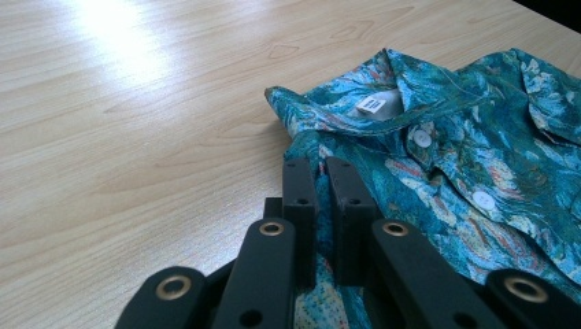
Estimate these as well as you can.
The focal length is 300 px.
Estimate the camera's range to the collar seen at (x=382, y=103). ~7.9 inches
Compare the depth of the spot at (x=307, y=92) and the spot at (x=54, y=155); which is closer to the camera? The spot at (x=54, y=155)
Distance between the spot at (x=93, y=254) and the collar seen at (x=382, y=103) please ~7.3 inches
Camera-wise, the spot at (x=533, y=44) or the spot at (x=411, y=98), which is closer? The spot at (x=411, y=98)
Looking at this photo, is the spot at (x=93, y=254) or the spot at (x=308, y=95) farther from where the picture was taken? The spot at (x=308, y=95)
